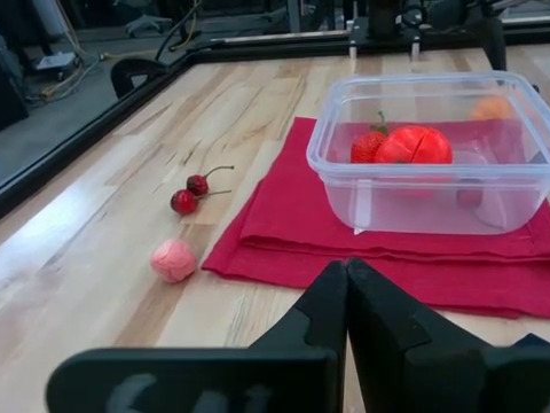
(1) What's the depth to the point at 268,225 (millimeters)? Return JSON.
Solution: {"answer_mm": 304}
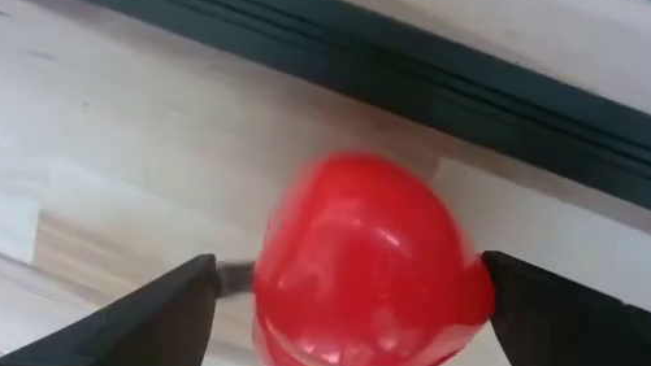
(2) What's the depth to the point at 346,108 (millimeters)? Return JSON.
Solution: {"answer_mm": 118}
